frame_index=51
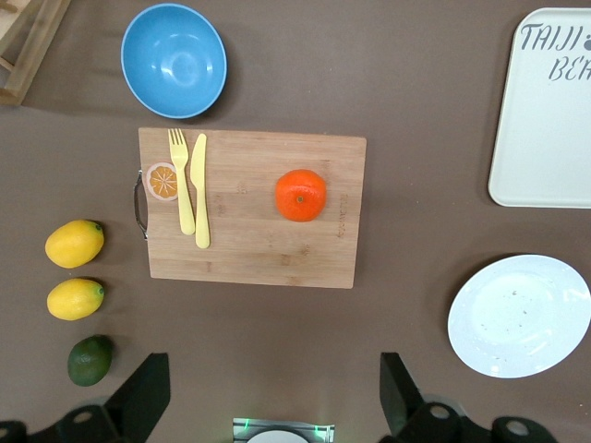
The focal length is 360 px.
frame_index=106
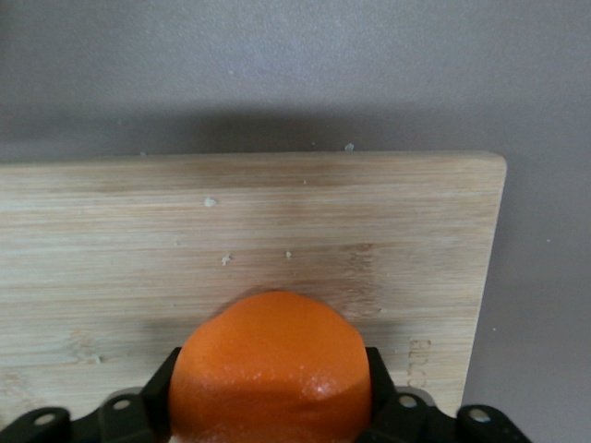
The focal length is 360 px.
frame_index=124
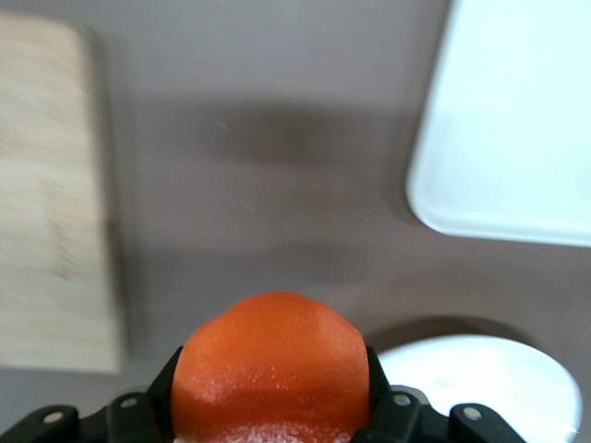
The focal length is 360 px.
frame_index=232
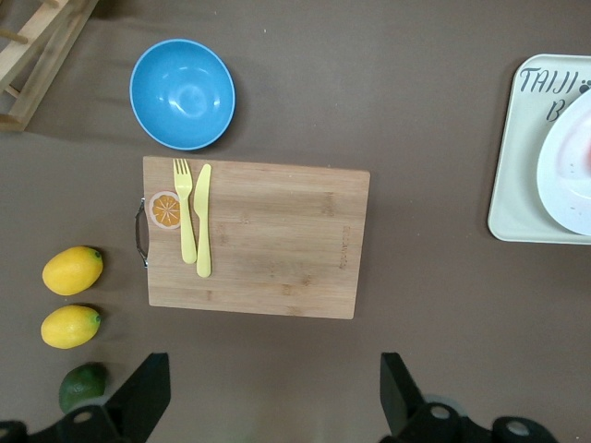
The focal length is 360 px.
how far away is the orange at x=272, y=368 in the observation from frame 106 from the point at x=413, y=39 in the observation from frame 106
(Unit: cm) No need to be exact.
It comes to 13 cm.
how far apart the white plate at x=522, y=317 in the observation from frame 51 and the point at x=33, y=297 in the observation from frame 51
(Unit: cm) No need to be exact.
Looks like 83 cm.
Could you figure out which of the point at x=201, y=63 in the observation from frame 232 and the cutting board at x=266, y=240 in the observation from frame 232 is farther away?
The cutting board at x=266, y=240 in the observation from frame 232 is more distant.
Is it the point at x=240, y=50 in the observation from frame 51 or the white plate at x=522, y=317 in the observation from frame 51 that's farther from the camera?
The white plate at x=522, y=317 in the observation from frame 51, it's more distant.
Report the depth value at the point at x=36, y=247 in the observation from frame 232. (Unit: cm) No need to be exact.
I'd estimate 55 cm.
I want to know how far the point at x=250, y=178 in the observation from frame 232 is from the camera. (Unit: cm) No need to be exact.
52 cm.
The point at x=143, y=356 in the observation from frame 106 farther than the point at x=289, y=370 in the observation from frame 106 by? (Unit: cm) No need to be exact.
My estimate is 5 cm.
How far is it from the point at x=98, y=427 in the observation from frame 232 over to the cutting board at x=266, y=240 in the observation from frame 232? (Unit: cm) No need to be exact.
They're about 44 cm apart.
